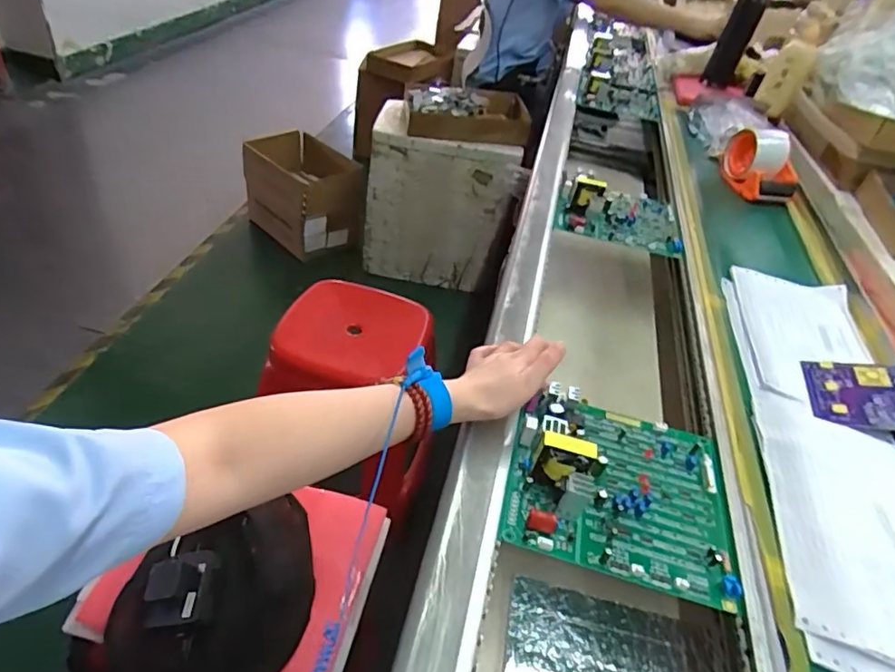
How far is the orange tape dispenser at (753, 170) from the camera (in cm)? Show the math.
Edges: (719, 172), (796, 173)
Real span ≈ 12.8 cm
Span in the image = √((796 − 719)² + (173 − 172)²) = 77 px
Focal length ≈ 560 px
Depth = focal length × real span / span in the image = 560 × 12.8 / 77 = 93.1 cm
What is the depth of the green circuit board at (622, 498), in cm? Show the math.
Edges: (500, 516), (743, 594)
Real span ≈ 21.5 cm
Span in the image = √((743 − 500)² + (594 − 516)²) = 255 px
Depth = focal length × real span / span in the image = 560 × 21.5 / 255 = 47.2 cm
